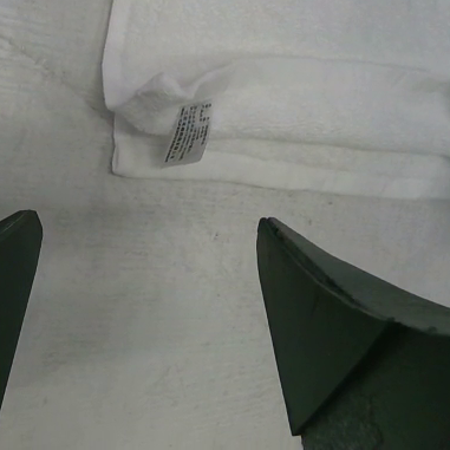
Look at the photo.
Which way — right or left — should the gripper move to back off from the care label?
left
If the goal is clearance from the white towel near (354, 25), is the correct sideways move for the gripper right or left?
left
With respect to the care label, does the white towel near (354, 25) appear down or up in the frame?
up
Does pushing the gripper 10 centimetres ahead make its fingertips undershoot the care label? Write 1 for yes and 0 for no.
0
